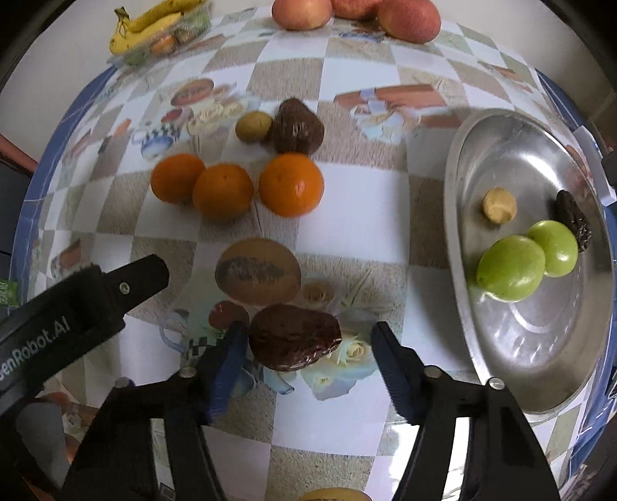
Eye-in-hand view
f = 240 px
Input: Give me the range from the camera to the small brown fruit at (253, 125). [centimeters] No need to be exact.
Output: 13 centimeters
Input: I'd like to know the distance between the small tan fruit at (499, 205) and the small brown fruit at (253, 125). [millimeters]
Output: 166 millimeters
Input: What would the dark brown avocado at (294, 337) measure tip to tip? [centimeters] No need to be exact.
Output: 4 centimeters
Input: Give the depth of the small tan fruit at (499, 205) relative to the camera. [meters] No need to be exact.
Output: 0.11 meters
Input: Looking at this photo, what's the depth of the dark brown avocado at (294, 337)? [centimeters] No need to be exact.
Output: 10 centimeters
